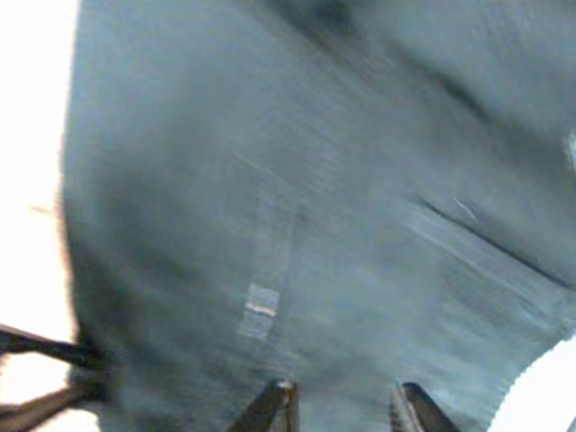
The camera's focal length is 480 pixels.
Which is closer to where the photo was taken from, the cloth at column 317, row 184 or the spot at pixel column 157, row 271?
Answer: the cloth at column 317, row 184
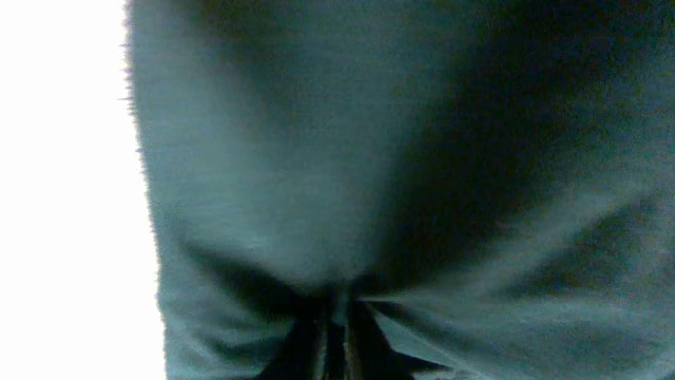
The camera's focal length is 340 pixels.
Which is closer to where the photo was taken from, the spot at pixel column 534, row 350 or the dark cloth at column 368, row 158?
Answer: the dark cloth at column 368, row 158
